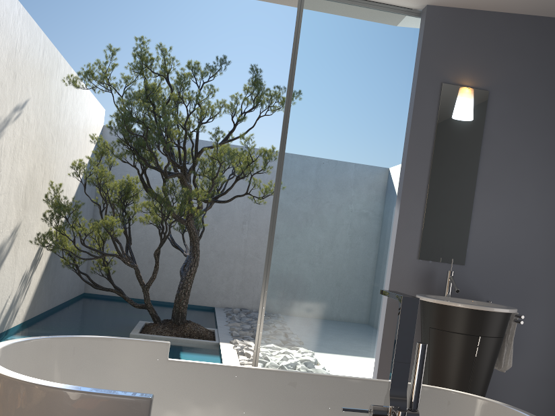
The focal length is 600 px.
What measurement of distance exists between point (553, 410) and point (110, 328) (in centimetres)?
487

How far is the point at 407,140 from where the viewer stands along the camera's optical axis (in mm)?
4327

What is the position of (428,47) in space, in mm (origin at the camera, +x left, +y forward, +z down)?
(-1074, 4349, -1132)

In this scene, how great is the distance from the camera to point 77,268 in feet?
22.8

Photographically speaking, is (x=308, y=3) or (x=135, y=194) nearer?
(x=308, y=3)

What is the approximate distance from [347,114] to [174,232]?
6.12m

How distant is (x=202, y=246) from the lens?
10.0m

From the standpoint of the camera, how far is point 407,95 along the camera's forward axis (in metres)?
4.44

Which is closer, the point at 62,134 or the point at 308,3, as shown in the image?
the point at 308,3

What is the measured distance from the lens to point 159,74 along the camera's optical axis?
6.46 meters

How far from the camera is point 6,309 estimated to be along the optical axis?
583cm

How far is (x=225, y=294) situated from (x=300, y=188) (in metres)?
6.02

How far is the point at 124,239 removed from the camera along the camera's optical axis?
9.86 meters

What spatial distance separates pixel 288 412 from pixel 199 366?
44cm

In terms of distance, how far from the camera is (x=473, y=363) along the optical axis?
362 cm

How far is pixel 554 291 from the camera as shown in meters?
4.39

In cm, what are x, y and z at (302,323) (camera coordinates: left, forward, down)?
(-18, 427, 84)

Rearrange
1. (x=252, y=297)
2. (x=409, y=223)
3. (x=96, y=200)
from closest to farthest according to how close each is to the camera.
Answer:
(x=409, y=223) → (x=96, y=200) → (x=252, y=297)

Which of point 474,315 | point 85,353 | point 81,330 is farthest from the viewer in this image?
point 81,330

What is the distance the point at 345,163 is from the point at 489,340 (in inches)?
62.6

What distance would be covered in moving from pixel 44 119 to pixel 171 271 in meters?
4.00

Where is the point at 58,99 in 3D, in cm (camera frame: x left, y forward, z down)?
(250, 700, -123)

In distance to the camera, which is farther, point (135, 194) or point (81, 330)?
point (135, 194)
